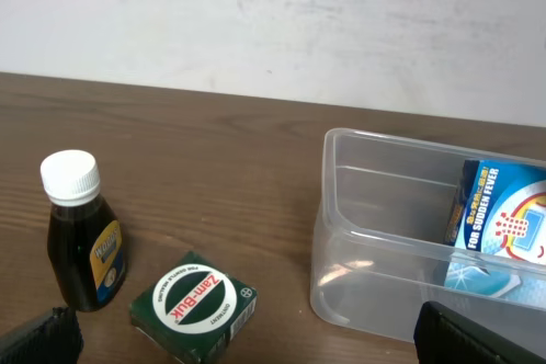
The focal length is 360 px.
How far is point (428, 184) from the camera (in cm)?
30.8
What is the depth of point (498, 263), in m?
0.192
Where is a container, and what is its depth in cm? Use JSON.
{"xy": [382, 258], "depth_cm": 20.1}
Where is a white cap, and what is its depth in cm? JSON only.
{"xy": [67, 169], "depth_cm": 20.0}
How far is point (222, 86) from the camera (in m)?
0.575
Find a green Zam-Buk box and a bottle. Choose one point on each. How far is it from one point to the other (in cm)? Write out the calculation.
Green Zam-Buk box: pixel (191, 311), depth ~ 23.1 cm
Bottle: pixel (84, 236), depth ~ 21.5 cm
Offset in the image plane ~ 8.0 cm
Depth offset = 23.1 - 21.5 = 1.6 cm
Straight-line distance = sqrt(offset in the image plane**2 + depth offset**2) = sqrt(8.0**2 + 1.6**2) = 8.2 cm
